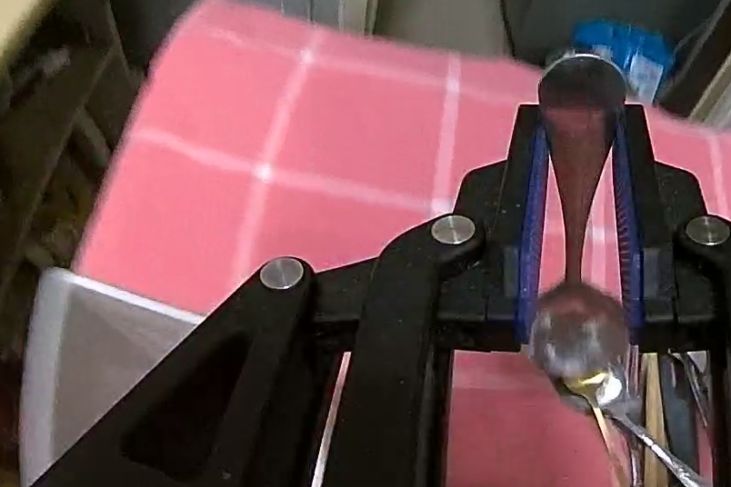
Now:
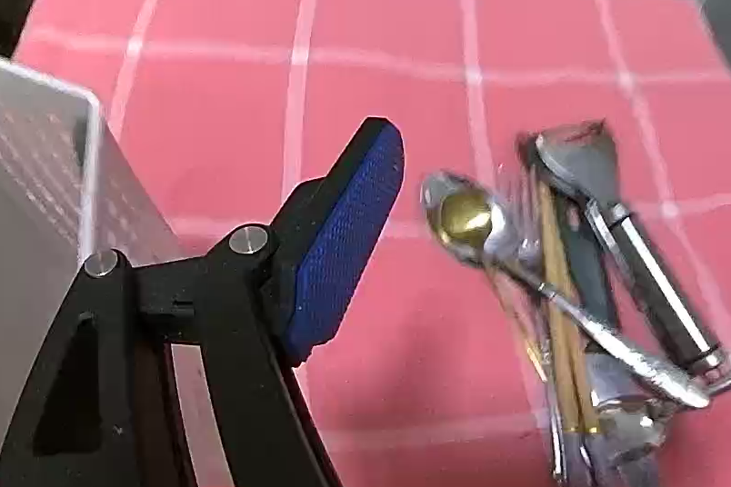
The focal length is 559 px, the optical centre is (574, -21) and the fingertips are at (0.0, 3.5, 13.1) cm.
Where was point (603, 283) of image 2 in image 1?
[692, 434]
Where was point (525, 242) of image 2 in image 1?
[629, 397]
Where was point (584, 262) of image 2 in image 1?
[678, 416]
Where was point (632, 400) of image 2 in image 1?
out of view
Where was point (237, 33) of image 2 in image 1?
[365, 170]
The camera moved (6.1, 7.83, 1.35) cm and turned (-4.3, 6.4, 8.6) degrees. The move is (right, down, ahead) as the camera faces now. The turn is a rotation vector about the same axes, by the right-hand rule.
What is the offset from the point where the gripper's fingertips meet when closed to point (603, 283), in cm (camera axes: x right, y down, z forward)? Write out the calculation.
Same point in image 1: (692, 434)
Lens distortion: too large to triangulate
Depth by eye ≈ 25.0 cm
Right of the camera ≈ 1.5 cm
Down from the camera ≈ 15.2 cm
Offset = (right, down, depth) - fingertips = (1.5, 15.2, 25.0) - (0.0, 3.5, 13.1) = (1.5, 11.7, 11.9) cm
Between the fingers? no
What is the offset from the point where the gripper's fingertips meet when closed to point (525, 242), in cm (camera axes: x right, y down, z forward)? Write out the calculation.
Same point in image 1: (629, 397)
Lens distortion: too large to triangulate
Depth by eye ≈ 25.9 cm
Right of the camera ≈ -2.5 cm
Down from the camera ≈ 13.2 cm
Offset = (right, down, depth) - fingertips = (-2.5, 13.2, 25.9) - (0.0, 3.5, 13.1) = (-2.5, 9.7, 12.8) cm
Between the fingers? no
